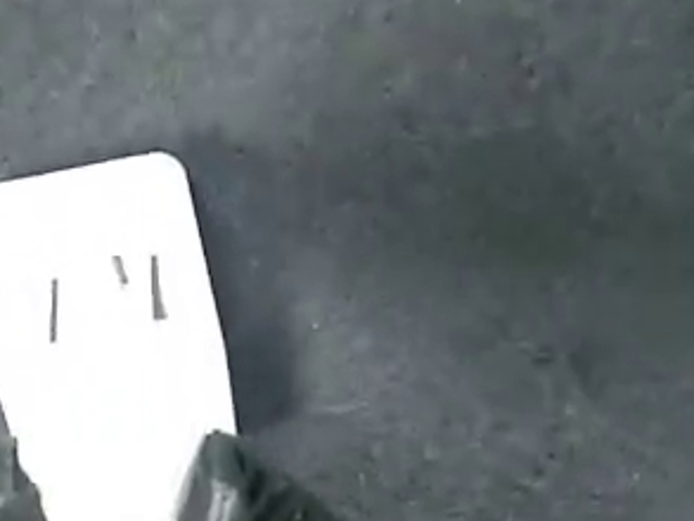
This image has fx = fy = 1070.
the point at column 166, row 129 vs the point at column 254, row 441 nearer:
The point at column 166, row 129.
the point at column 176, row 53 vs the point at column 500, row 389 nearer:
The point at column 176, row 53.
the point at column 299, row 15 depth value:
138 mm.
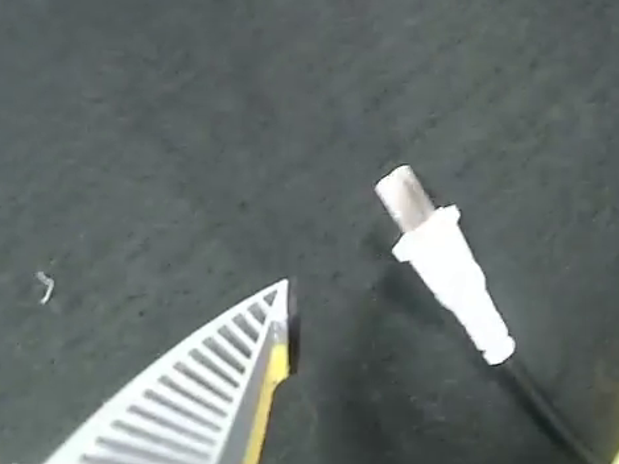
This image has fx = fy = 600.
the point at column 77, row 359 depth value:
150 mm.
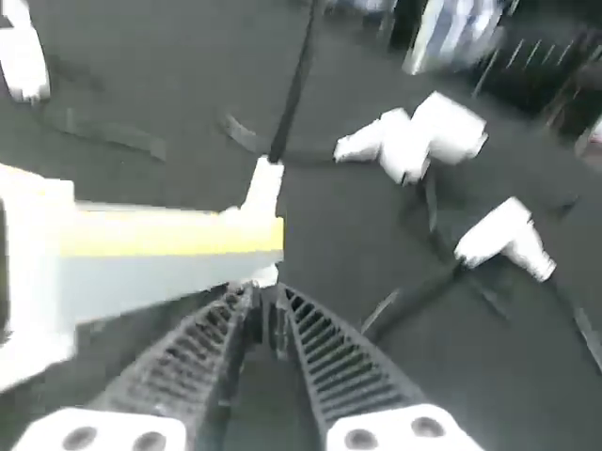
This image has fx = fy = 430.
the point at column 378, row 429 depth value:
72 mm.
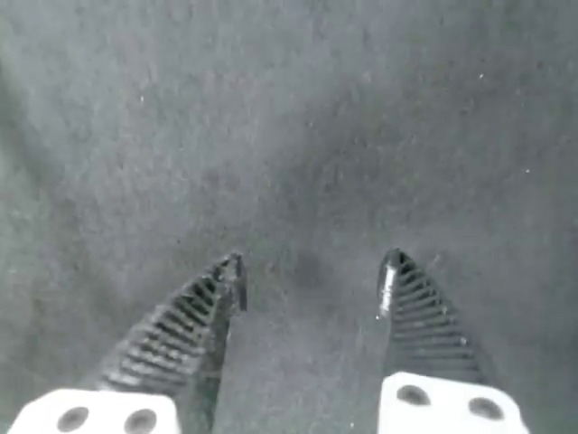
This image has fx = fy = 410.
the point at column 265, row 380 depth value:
155 mm.
